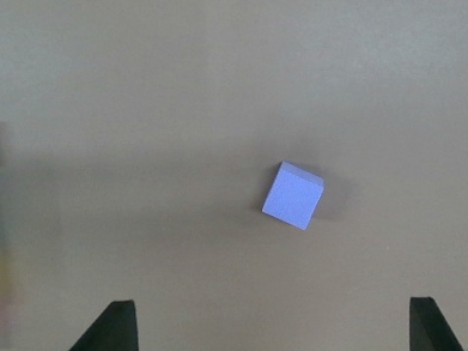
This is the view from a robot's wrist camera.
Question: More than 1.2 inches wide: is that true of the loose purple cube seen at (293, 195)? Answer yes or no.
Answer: yes

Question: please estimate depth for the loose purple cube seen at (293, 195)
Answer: 22.9 inches

